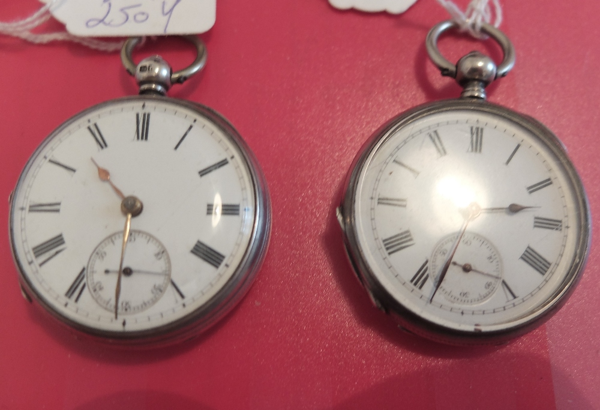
Need depth of the white enamel dial at [167, 232] from the camera.
The white enamel dial at [167, 232] sits about 12.5 cm away.
How far is the watch bezel at [212, 304] from where the picture was taken?
It's 12.3 cm away.
Depth to the pocket watch at [465, 213], please.
Close to 12.8 cm.
In this photo, does point [46, 261] lie less than 20 cm from the point the shot was taken from?
Yes.
Would you say the hour hand at [509, 208] lies more than 9.8 cm from where the camera is?
Yes.
Quick sanity check: point [150, 176] more than 20 cm out from the camera?
No.
Work out whether point [4, 23] or point [190, 212] is the more distant one.
Point [4, 23] is more distant.
